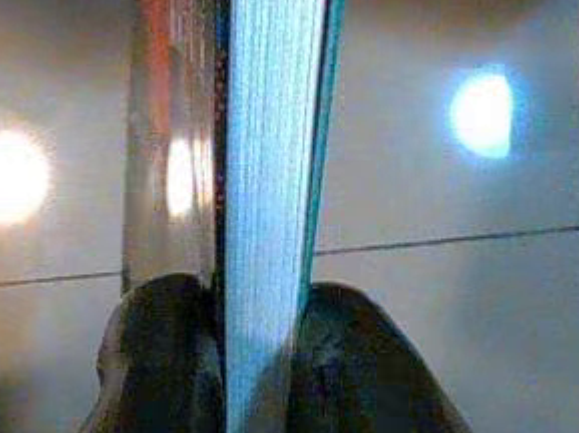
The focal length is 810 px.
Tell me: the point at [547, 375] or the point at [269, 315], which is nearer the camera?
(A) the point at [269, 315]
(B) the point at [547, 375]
(A)
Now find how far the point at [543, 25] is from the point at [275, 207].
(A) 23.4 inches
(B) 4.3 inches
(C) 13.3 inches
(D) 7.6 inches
(A)
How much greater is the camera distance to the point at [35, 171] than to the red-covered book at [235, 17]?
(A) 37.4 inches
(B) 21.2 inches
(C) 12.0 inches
(B)
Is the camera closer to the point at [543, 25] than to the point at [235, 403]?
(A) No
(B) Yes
(A)
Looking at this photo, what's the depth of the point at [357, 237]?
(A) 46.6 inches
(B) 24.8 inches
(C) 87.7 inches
(B)
